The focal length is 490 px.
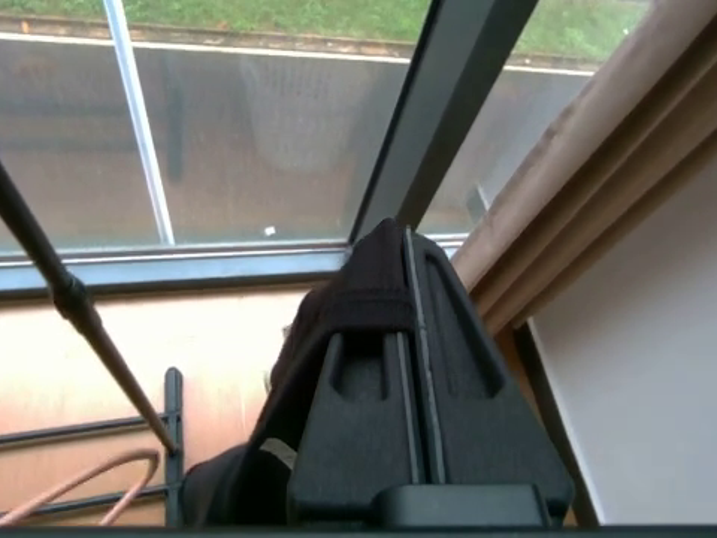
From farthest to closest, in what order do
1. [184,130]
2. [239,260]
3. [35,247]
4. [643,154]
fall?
[239,260], [184,130], [643,154], [35,247]

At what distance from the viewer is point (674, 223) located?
0.950m

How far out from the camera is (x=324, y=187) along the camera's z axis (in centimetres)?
122.7

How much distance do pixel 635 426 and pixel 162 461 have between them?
1087 millimetres

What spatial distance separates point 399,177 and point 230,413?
703 millimetres

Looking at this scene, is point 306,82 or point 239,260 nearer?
point 306,82

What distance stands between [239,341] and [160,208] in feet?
1.308

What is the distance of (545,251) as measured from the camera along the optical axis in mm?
963

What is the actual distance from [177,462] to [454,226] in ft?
3.189

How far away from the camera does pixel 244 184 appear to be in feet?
3.839

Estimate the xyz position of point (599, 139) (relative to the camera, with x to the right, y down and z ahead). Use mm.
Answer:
(360, -193, 713)

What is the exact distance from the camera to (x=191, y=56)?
84.0 cm

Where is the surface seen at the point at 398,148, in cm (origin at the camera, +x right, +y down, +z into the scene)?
(8.5, -25.8, 103.7)

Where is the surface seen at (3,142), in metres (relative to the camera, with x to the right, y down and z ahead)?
(-0.715, -0.255, 0.964)

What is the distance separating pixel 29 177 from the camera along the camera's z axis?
105.8 centimetres

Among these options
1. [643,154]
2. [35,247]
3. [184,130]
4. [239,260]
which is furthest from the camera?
[239,260]

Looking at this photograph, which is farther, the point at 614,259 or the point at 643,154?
the point at 614,259

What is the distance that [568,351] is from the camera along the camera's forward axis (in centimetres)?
130.5

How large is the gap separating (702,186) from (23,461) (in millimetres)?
1510

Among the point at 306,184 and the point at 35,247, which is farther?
the point at 306,184

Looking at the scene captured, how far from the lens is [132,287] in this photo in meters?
1.284

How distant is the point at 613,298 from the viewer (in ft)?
3.708

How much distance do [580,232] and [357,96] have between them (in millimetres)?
506
